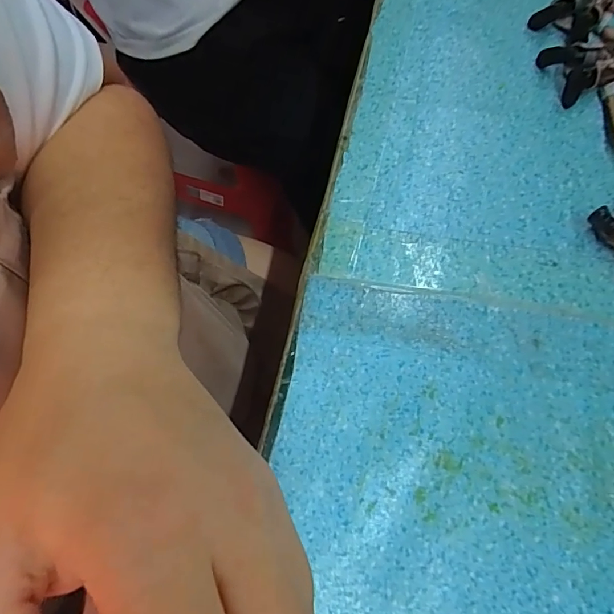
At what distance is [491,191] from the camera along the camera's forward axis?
0.251 meters

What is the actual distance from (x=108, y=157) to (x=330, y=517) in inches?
7.37

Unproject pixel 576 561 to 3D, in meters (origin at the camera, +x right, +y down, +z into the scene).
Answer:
(0.108, 0.102, 0.188)

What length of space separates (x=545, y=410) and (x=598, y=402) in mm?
25

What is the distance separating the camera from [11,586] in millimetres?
96

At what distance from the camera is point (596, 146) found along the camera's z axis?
0.264 meters

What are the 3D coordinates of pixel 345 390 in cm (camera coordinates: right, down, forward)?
(1.8, 3.8, 21.0)

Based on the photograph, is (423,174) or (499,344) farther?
(423,174)

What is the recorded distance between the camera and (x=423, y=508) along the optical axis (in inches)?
7.57

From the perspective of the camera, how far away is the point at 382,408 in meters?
0.208

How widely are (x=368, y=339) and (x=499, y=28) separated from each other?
0.231 meters

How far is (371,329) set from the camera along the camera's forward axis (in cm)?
22.1

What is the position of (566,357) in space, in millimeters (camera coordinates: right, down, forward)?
(122, 23, 218)

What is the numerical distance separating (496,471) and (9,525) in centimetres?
18.1

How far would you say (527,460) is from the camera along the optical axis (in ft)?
0.663

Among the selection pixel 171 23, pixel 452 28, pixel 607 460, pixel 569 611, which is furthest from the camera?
pixel 171 23

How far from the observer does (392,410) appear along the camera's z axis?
20.7 centimetres

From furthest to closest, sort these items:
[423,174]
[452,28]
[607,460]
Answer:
[452,28], [423,174], [607,460]

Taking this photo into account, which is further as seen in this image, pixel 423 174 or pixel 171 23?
pixel 171 23

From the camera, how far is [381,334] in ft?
0.724

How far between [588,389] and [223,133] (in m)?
0.513

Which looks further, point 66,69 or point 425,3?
point 425,3

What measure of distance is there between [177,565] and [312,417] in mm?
120
